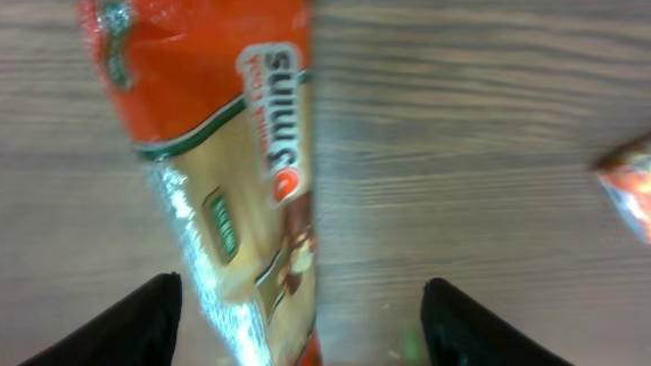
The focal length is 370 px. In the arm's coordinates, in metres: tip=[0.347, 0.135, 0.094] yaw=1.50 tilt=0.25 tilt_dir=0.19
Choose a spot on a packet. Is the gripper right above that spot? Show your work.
Packet: at (633, 171)
Where the gripper would land: (290, 102)
Gap right in the image ≈ 0.173 m
Gap up in the image ≈ -0.033 m
Image right, in the arm's axes = (cos(yaw), sin(yaw)) = (cos(1.50), sin(1.50)) = (0.071, 0.997)
Image up, in the arm's axes = (-sin(yaw), cos(yaw)) = (-0.997, 0.071)
Move = gap right × image right + gap up × image up = 0.173 × (0.071, 0.997) + (-0.033) × (-0.997, 0.071) = (0.045, 0.170) m
Goal = tip + move = (0.347, 0.135) + (0.045, 0.170) = (0.392, 0.305) m
Distance to move = √(0.045² + 0.170²) = 0.176 m
Lined up (within 0.02 m)? 0.176 ≥ 0.02, so no
